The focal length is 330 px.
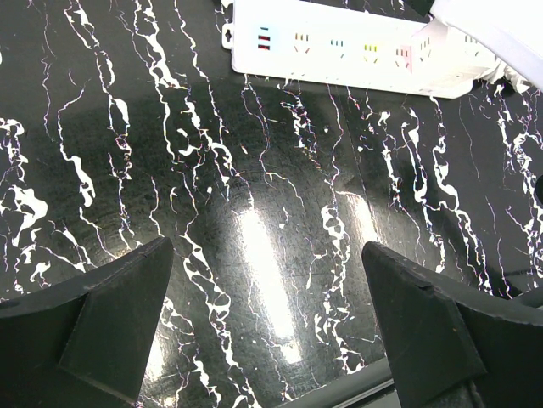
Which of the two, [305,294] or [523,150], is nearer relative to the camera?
[305,294]

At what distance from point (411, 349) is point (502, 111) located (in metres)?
0.489

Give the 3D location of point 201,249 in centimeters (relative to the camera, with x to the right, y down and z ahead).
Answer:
(-7.7, 4.6, 35.8)

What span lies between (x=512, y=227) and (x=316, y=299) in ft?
1.004

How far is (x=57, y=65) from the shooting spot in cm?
32.9

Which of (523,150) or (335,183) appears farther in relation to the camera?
(523,150)

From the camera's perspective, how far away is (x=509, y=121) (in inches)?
18.23

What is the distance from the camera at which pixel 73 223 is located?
32.8cm

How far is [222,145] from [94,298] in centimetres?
29.8

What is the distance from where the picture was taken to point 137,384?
112mm

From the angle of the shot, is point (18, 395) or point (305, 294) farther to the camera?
point (305, 294)

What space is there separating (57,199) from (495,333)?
36.8 centimetres

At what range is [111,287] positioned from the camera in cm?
9.2

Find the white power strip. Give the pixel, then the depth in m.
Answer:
(348, 51), 0.373 m

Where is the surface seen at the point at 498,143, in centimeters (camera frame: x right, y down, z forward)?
(31.5, -8.9, 45.7)

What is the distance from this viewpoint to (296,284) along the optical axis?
1.254 feet

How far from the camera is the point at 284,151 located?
0.383m

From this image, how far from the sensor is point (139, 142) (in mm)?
346
